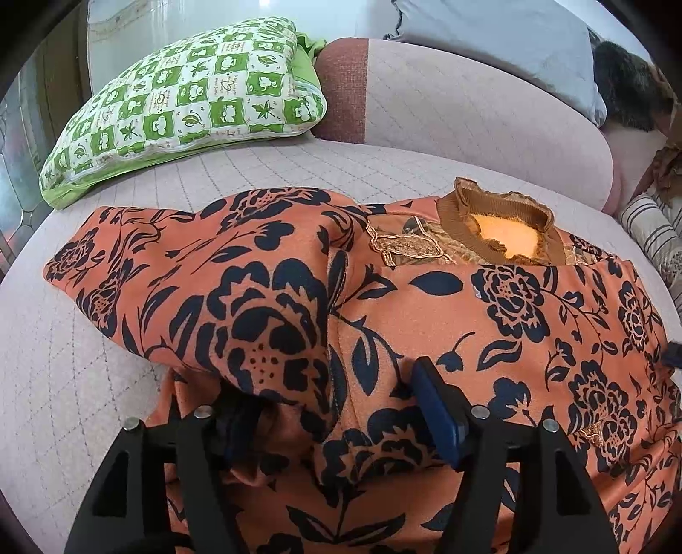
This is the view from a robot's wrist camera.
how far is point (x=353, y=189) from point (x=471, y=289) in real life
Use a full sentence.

Measured in 3D, the distance from point (x=471, y=289) to point (x=353, y=189) is 158 mm.

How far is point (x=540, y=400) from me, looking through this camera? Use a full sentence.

The camera is separated from point (x=540, y=400) by 104 mm.

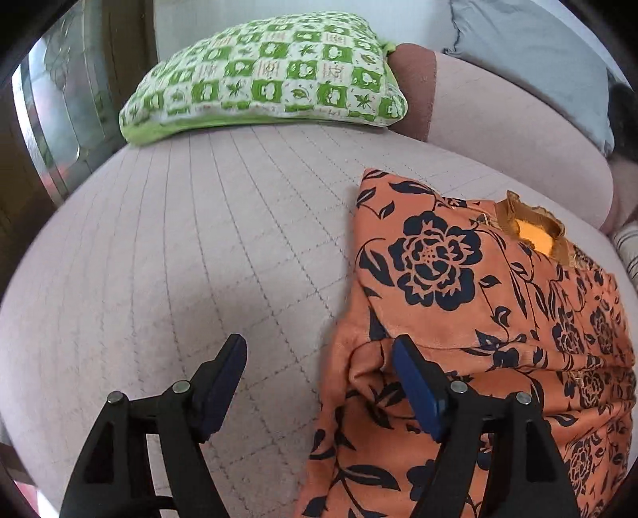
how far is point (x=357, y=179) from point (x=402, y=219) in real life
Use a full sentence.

Measured in 3D, the distance from point (x=402, y=219) to point (x=357, y=179) is 110 mm.

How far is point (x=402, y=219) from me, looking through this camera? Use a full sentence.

The camera is separated from point (x=402, y=219) by 172 mm.

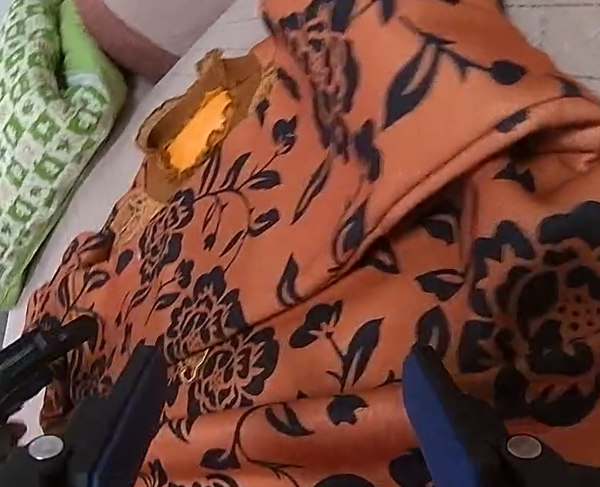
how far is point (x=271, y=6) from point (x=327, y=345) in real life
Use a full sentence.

Measured in 3D, the distance from point (x=327, y=345) to point (x=271, y=6) is 152 mm.

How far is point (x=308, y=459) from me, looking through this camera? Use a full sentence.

The camera is separated from point (x=308, y=459) by 145 mm.

